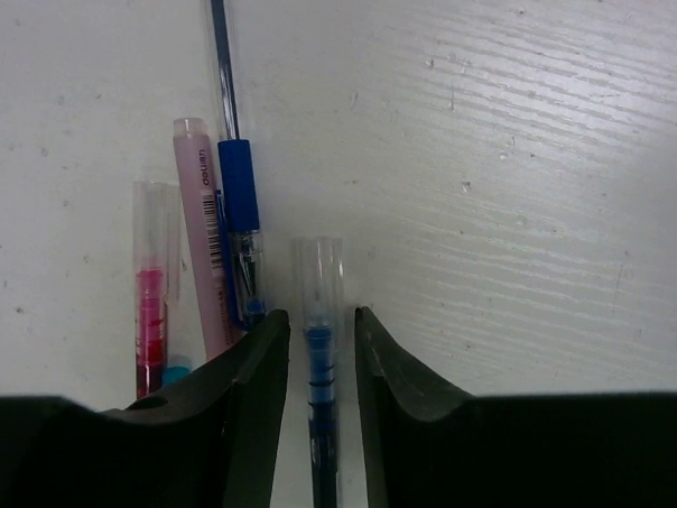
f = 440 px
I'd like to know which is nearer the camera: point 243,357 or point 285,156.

point 243,357

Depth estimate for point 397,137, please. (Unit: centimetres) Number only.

13.8

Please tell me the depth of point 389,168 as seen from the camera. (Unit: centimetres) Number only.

14.0

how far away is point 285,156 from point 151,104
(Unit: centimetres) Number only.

4.9

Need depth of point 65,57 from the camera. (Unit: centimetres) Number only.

14.9

